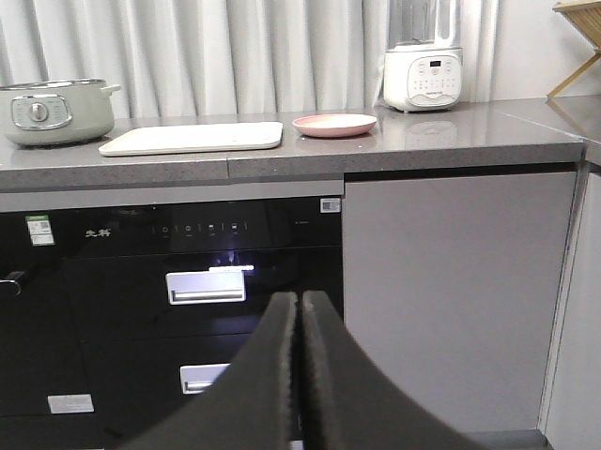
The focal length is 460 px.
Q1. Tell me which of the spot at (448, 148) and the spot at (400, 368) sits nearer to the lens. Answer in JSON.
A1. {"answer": "spot at (448, 148)"}

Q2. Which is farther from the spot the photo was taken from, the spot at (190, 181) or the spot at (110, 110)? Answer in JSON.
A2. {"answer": "spot at (110, 110)"}

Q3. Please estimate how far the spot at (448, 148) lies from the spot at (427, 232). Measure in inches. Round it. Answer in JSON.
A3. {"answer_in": 7}

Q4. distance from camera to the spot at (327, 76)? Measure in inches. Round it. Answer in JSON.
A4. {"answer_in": 59}

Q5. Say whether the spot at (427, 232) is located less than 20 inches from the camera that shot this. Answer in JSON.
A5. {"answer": false}

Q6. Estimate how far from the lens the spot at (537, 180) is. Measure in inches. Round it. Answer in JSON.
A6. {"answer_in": 37}

